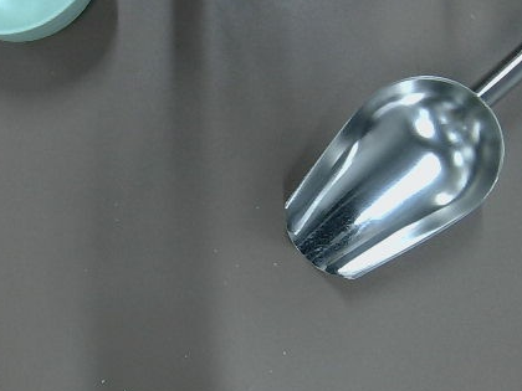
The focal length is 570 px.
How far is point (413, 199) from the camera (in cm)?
38.5
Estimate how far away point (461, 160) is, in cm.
37.7
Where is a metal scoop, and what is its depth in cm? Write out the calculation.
Position in the image: (413, 163)
Opposite edges: (413, 78), (484, 198)
Size in the image = √((484 - 413)² + (198 - 78)²) = 139 px
True size ≈ 8.9 cm
Distance from the camera = focal length × true size / size in the image = 570 × 8.9 / 139 = 36.5 cm
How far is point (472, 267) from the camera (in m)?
0.397
